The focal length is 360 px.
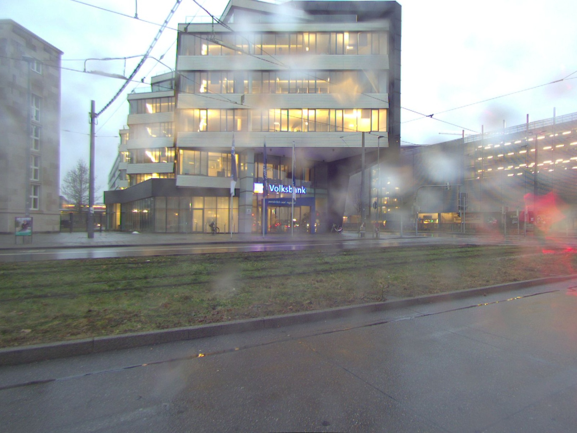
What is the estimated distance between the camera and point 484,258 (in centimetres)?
1227

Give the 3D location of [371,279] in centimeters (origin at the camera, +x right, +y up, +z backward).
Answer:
(185, -135, -780)

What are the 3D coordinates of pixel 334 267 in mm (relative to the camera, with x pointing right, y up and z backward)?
(1348, -1416, -10200)

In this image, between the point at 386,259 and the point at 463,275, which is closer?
the point at 463,275

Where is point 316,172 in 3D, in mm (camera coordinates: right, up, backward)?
(3621, 5431, -45667)

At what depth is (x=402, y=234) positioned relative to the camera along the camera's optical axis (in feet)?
101

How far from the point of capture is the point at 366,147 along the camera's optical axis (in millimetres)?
35453

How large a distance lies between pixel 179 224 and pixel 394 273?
33672 mm

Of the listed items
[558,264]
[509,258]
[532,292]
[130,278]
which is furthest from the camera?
[509,258]

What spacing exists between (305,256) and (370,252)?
3470 mm

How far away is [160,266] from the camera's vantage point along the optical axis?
33.6ft

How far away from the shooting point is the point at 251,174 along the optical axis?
36218mm

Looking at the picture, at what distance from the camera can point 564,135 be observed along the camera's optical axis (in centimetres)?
6985

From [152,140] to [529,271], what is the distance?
54308mm

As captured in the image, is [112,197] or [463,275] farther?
[112,197]

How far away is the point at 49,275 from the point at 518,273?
11.6m

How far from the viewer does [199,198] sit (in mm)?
38719

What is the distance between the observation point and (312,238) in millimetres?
24543

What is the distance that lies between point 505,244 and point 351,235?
10388 millimetres

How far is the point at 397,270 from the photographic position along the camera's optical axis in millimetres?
9329

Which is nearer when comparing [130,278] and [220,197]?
[130,278]

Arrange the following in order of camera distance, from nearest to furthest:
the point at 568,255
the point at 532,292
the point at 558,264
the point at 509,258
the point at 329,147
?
the point at 532,292
the point at 558,264
the point at 509,258
the point at 568,255
the point at 329,147

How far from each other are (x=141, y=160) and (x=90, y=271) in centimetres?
4985
